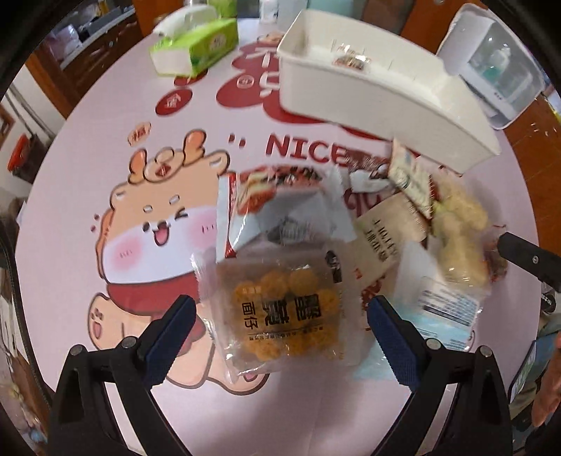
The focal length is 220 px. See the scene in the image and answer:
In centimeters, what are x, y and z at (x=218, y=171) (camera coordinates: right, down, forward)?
(-6.2, -6.8, 20.8)

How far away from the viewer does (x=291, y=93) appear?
0.649 ft

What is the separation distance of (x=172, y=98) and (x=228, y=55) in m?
0.141

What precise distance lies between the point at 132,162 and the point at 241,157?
0.141 meters

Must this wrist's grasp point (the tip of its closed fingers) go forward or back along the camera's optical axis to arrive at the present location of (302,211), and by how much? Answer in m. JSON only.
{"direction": "forward", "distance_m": 0.020}

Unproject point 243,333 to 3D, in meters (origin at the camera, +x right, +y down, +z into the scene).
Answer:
(-0.025, 0.067, 0.139)

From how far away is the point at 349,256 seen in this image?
0.589 feet

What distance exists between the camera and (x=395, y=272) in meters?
0.194

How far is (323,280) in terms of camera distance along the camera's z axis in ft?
0.469

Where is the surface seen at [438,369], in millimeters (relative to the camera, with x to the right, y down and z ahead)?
(55, 46, 48)

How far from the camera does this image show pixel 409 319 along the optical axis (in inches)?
5.80

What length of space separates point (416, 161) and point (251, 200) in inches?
7.81

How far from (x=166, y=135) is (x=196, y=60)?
140 millimetres

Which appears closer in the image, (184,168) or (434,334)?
(434,334)

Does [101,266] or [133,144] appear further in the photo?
[133,144]

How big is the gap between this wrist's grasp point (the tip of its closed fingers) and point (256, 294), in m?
0.019

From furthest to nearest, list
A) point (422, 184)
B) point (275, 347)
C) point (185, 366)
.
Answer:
point (422, 184) → point (185, 366) → point (275, 347)

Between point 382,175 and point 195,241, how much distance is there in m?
0.199

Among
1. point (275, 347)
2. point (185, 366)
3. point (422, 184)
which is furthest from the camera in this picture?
point (422, 184)

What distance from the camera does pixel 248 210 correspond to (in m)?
0.145

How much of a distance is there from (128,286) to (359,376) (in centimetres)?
24.2

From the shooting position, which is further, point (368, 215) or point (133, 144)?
point (133, 144)

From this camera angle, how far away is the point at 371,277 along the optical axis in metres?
0.179

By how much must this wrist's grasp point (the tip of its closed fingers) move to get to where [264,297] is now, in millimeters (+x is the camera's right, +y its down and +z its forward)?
(-9, 5, 10)

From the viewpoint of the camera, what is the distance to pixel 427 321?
0.471ft

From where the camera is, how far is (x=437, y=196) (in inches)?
7.88

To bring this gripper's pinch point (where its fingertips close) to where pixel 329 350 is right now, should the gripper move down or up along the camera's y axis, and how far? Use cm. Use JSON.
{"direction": "down", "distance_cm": 4.5}
